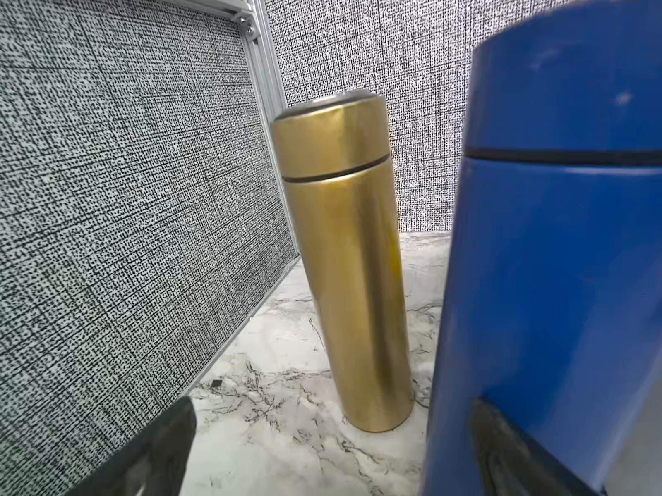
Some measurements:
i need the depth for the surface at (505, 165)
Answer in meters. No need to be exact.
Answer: 0.07
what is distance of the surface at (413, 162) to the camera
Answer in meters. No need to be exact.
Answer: 0.50
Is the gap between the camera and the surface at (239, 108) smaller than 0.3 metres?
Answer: No
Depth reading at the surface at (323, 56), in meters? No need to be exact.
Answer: 0.48
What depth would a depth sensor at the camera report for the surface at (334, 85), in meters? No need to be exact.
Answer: 0.49
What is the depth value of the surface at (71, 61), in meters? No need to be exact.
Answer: 0.26
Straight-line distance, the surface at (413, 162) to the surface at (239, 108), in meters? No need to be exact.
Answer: 0.32
